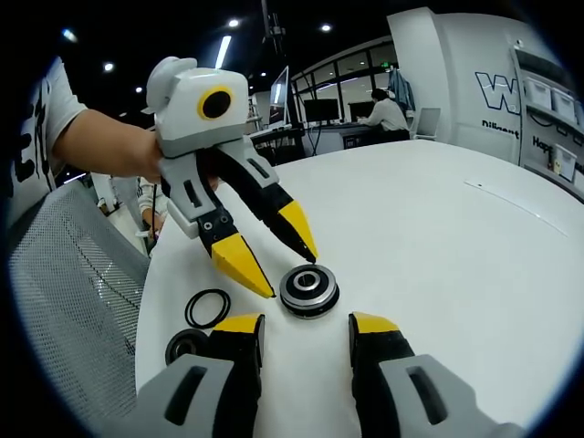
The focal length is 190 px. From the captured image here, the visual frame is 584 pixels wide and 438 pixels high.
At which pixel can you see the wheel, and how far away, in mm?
(309, 288), 128 mm

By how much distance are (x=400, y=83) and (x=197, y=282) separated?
8.041 feet

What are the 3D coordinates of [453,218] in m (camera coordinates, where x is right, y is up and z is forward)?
(0.200, 0.008, 0.197)

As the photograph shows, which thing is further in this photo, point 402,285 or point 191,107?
point 402,285

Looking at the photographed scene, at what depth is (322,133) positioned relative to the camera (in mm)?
1988

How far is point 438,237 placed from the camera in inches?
6.84

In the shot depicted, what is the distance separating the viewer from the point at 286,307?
139 millimetres

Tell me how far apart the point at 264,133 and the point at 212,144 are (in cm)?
56.6

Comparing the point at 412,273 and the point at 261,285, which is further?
the point at 412,273

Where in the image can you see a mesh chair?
(64,302)

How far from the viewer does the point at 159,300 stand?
6.07 inches

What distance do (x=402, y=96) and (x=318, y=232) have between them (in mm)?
2255

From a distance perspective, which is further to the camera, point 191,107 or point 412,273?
point 412,273

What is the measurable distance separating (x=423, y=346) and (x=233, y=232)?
0.14m

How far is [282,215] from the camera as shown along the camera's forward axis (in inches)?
5.57

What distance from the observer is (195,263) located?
0.678 feet

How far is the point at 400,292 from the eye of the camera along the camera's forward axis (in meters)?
0.13

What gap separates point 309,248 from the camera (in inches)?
5.60

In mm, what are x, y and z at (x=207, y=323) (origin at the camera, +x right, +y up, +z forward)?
(-76, -81, 131)
